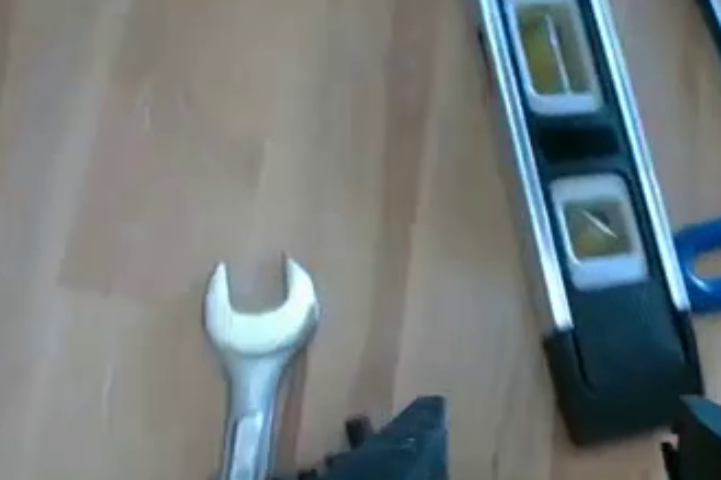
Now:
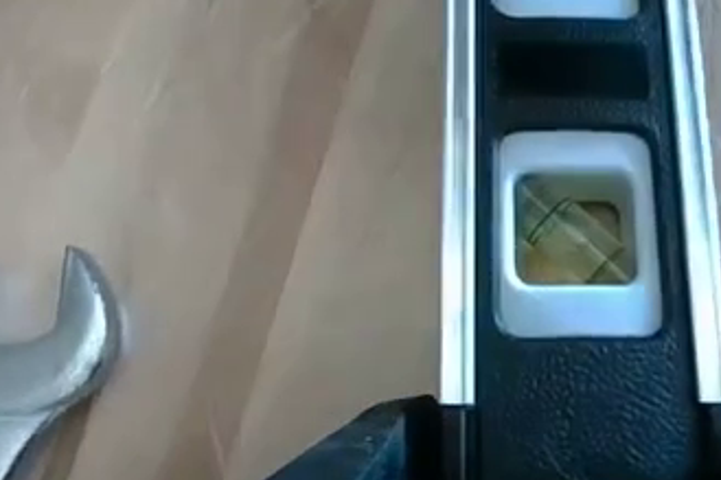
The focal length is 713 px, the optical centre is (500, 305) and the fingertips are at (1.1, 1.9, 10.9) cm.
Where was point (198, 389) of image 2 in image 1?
[370, 329]
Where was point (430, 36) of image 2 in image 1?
[468, 114]
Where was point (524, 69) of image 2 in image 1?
[555, 144]
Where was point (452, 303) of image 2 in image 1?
[550, 275]
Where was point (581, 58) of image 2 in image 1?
[583, 136]
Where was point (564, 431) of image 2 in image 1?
[617, 333]
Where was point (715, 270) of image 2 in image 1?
[670, 247]
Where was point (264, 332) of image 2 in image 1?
[402, 295]
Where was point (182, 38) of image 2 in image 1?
[314, 119]
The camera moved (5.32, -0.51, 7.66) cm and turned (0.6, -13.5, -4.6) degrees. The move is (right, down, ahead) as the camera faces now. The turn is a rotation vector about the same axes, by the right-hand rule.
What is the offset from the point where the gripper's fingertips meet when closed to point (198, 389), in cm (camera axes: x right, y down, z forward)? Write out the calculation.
Match in image 1: (370, 329)
Lens distortion: small
With the camera's turn undone = (370, 329) rotated by (-0.6, 13.5, 4.6) degrees = (537, 332)
Shift in x = 537 - 198 = 339 px
Pixels from centre = 537 - 500 = 37 px
Depth = (focal length × move right - pixels from centre × move ahead) / shift = (713 × 5.32 - 37 × 7.66) / 339 = (3793.16 - 283.42) / 339 = 3509.74 / 339 = 10.4 cm
Right of the camera = (x - centre x) × depth / focal length = (198 - 500) × 10.4 / 713 = -4.4 cm
Down from the camera = (y - centre y) × depth / focal length = (389 - 305) × 10.4 / 713 = 1.2 cm
Offset = (right, down, depth) - fingertips = (-4.4, 1.2, 10.4) - (1.1, 1.9, 10.9) = (-5.5, -0.7, -0.5) cm
Is that point where the fingertips would close? no
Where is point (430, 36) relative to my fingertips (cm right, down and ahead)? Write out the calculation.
Match in image 1: (468, 114)
Lens distortion: small
With the camera's turn undone = (468, 114) rotated by (-0.6, 13.5, 4.6) degrees = (653, 123)
Shift in x = 653 - 430 = 223 px
Pixels from centre = 653 - 500 = 153 px
Depth = (focal length × move right - pixels from centre × move ahead) / shift = (713 × 5.32 - 153 × 7.66) / 223 = (3793.16 - 1171.98) / 223 = 2621.18 / 223 = 11.8 cm
Right of the camera = (x - centre x) × depth / focal length = (430 - 500) × 11.8 / 713 = -1.2 cm
Down from the camera = (y - centre y) × depth / focal length = (36 - 305) × 11.8 / 713 = -4.5 cm
Offset = (right, down, depth) - fingertips = (-1.2, -4.5, 11.8) - (1.1, 1.9, 10.9) = (-2.3, -6.4, 0.9) cm
Is that point where the fingertips would close? no
